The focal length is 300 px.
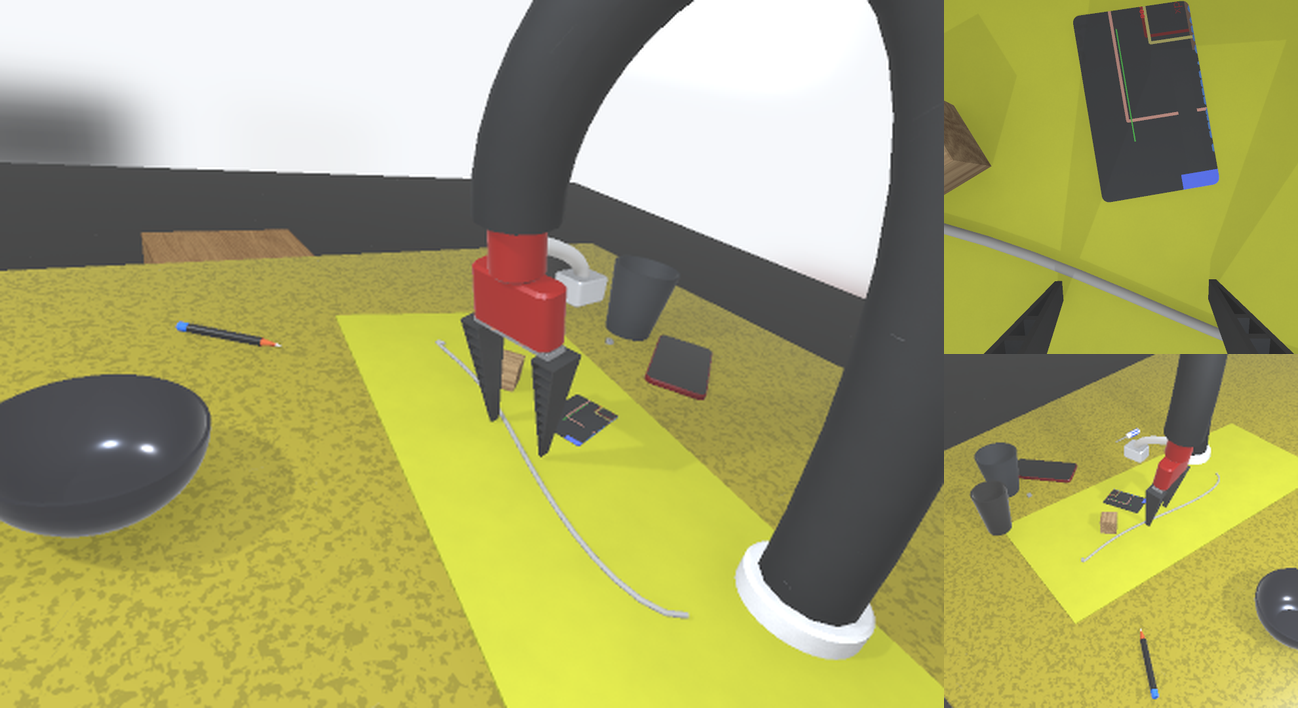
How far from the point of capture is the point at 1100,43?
0.447ft

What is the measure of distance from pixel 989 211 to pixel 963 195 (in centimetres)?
1.3

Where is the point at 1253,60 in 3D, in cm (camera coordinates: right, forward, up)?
(6.2, 13.8, 5.4)

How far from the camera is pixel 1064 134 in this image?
0.445ft

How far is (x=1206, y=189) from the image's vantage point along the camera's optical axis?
0.136 metres

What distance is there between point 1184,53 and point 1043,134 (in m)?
0.074

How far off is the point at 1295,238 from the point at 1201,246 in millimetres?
44

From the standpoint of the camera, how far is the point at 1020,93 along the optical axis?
5.35 inches

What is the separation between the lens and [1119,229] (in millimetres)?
135

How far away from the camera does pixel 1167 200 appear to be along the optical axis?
135 mm

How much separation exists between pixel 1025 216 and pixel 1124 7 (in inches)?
4.13

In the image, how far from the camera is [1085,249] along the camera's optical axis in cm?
13.4

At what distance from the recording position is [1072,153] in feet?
0.444

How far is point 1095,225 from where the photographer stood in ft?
0.441

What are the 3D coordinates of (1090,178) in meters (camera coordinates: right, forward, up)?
(-0.014, 0.135, 0.000)

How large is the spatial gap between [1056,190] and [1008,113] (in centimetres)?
4.1

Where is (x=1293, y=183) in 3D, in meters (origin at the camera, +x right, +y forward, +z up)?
(0.080, 0.136, -0.003)
